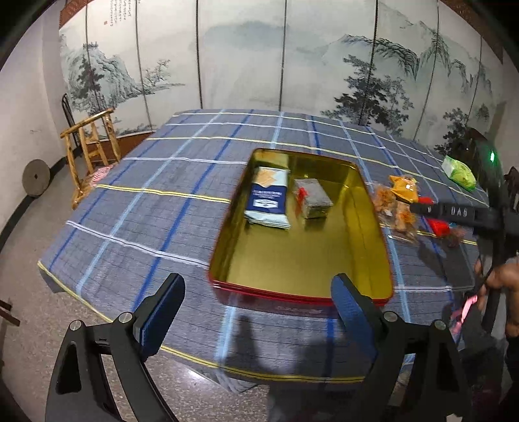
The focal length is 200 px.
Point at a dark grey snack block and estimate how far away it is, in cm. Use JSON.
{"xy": [313, 197], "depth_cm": 26.4}
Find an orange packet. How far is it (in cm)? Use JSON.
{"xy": [404, 188], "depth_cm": 29.8}
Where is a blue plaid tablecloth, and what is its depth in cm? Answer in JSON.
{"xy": [155, 207], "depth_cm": 28.2}
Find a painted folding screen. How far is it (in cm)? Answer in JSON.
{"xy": [259, 65], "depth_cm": 87.1}
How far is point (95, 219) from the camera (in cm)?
26.2
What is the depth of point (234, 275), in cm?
21.3
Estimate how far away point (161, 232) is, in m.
0.249
